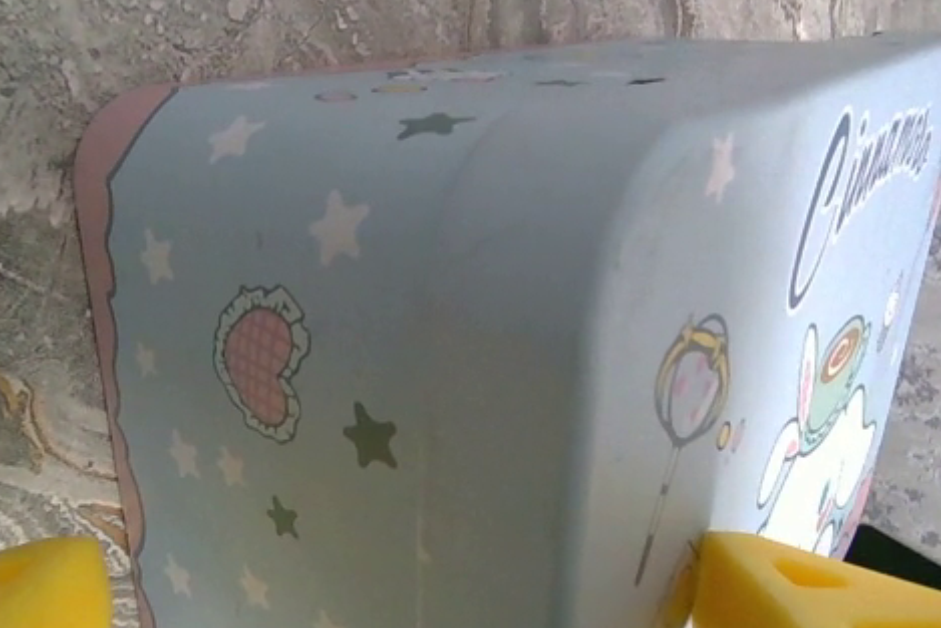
- Robot: what's my move to the tin located at [492, 408] in my own frame, on all axes? [centimeters]
- right: 0.7 cm, up: 3.8 cm and back: 1.9 cm
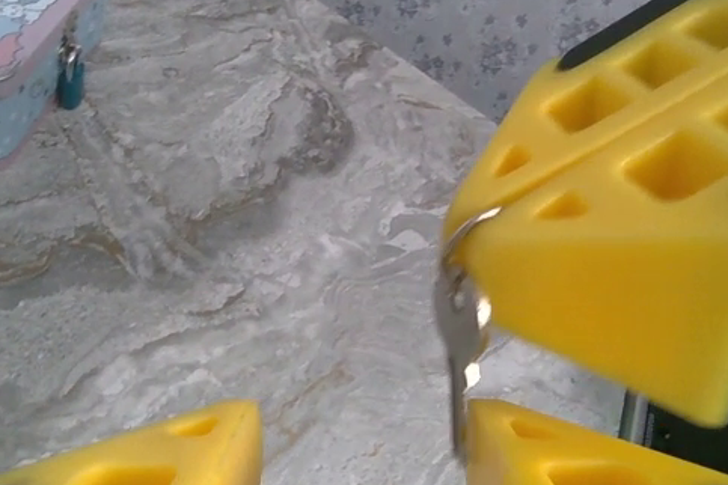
- Robot: what's my move to the key located at [460, 336] in my own frame, on all axes? [centimeters]
- right: 1.4 cm, up: 1.8 cm and forward: 0.1 cm
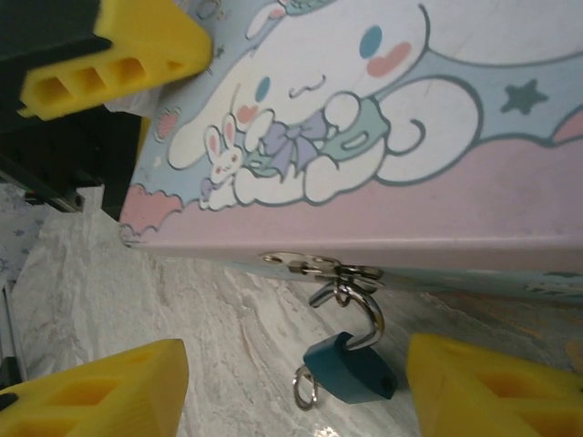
- Robot: what's my move to the tin located at [437, 208] in my own frame, on all axes? [centimeters]
- right: 2.2 cm, up: 4.9 cm and back: 1.7 cm
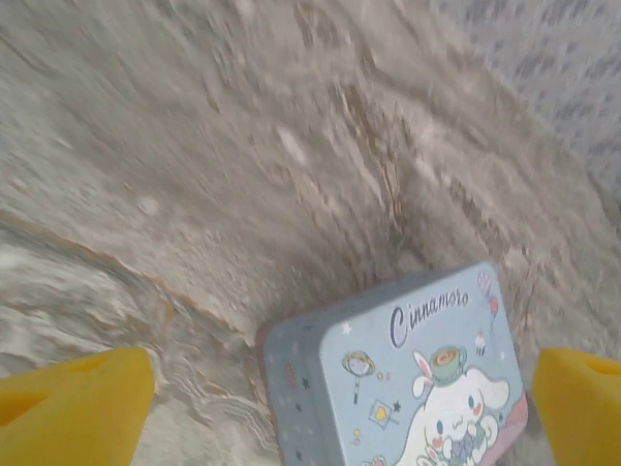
- Robot: what's my move to the tin located at [413, 383] in my own frame, on all axes? [centimeters]
- right: 4.3 cm, down: 11.7 cm and forward: 10.3 cm
